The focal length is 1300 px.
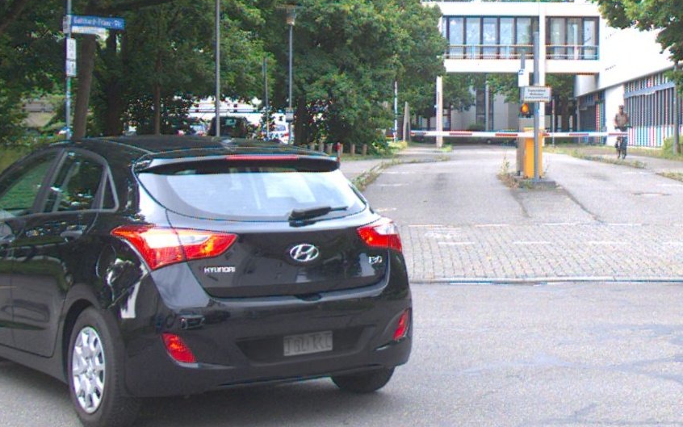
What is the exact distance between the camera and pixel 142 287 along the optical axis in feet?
21.1

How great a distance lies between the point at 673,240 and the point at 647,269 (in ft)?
9.41

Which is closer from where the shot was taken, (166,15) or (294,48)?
(166,15)

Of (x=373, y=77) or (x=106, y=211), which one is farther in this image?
(x=373, y=77)

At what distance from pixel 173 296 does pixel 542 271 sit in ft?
29.0

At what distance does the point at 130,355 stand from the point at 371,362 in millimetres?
1185

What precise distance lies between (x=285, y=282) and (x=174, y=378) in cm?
71

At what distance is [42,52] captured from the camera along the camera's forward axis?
38.5 m

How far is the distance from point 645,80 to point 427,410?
69.5 m

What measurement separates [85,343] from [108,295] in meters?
0.57

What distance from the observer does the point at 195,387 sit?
643 centimetres

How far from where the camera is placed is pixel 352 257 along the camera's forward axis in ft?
21.8

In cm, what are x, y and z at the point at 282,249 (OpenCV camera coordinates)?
(-28, 16, 645)

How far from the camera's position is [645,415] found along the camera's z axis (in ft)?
23.1

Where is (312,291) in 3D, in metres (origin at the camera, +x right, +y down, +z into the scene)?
(-0.14, 0.37, 6.57)

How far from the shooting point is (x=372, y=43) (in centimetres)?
5027

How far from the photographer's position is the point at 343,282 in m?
6.62

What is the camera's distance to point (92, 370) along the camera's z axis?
270 inches

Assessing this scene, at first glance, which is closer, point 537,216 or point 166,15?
point 537,216

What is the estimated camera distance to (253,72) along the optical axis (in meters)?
44.3

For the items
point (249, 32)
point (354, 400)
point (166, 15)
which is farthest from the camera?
point (249, 32)

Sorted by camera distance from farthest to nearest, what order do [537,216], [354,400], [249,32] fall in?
[249,32] → [537,216] → [354,400]

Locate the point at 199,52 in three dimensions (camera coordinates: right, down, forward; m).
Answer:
(-4.66, -5.03, 43.30)
